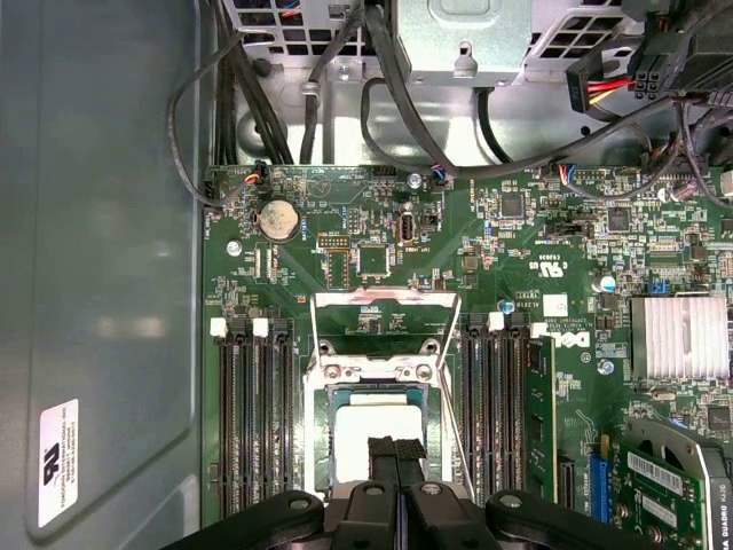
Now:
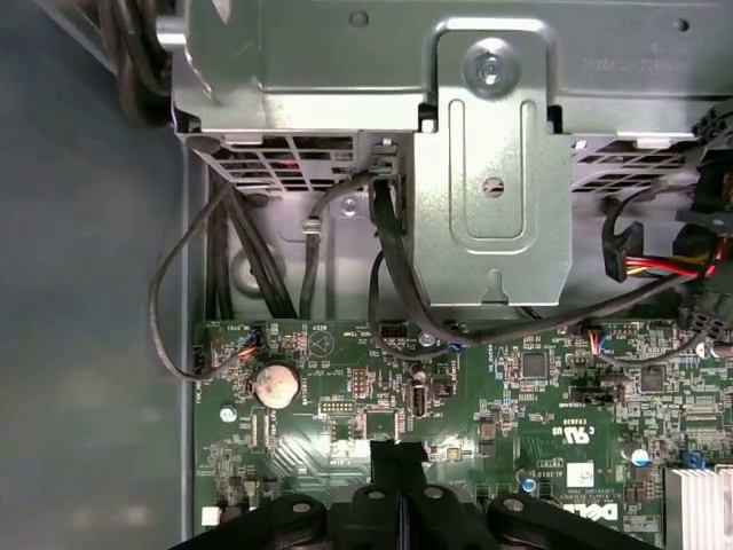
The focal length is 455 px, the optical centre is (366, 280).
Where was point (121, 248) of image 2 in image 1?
[146, 48]
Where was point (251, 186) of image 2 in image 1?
[256, 42]
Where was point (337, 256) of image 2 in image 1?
[333, 116]
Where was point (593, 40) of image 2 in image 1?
out of view
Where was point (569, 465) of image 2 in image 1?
[545, 297]
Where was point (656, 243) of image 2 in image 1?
[621, 106]
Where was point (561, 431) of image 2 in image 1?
[537, 265]
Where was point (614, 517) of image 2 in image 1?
[587, 344]
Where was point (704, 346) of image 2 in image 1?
[665, 191]
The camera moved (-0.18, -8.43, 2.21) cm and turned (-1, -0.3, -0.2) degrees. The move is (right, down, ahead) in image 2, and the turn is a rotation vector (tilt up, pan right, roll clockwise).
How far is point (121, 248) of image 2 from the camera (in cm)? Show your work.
Same point in image 1: (146, 48)
Lens distortion: small
Corrected for the turn = (146, 48) rotated by (1, 0.3, 0.2) degrees = (148, 38)
Shift in y = 38 - 248 = -210 px
Pixels from centre = 38 - 280 = -242 px
Depth = (focal length × move down - pixels from centre × move ahead) / shift = (455 × (-8.43) - (-242) × 2.21) / (-210) = (-3835.65 - (-534.82)) / (-210) = -3300.83 / (-210) = 15.7 cm
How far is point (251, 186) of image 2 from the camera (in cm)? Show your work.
Same point in image 1: (256, 42)
Lens distortion: small
Corrected for the turn = (256, 42) rotated by (1, 0.3, 0.2) degrees = (258, 32)
Shift in y = 32 - 186 = -154 px
Pixels from centre = 32 - 280 = -248 px
Depth = (focal length × move down - pixels from centre × move ahead) / shift = (455 × (-8.43) - (-248) × 2.21) / (-154) = (-3835.65 - (-548.08)) / (-154) = -3287.57 / (-154) = 21.3 cm
